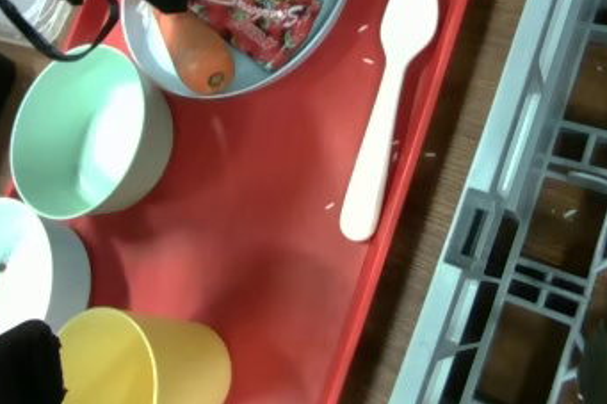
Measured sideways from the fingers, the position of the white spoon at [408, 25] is 5.1cm to the right.
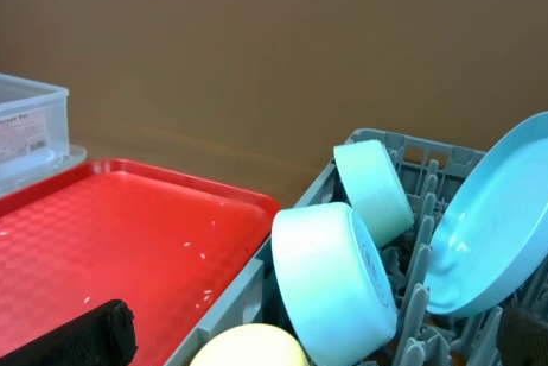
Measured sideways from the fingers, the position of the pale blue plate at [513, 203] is 17.2cm to the right.
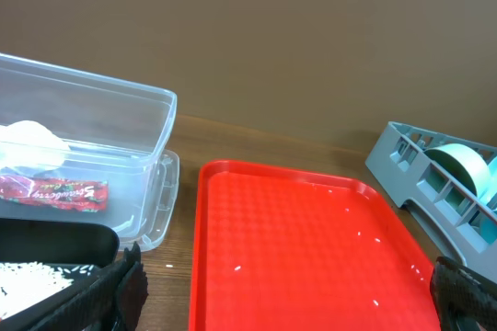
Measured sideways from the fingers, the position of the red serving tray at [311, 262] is 2.7cm to the right.
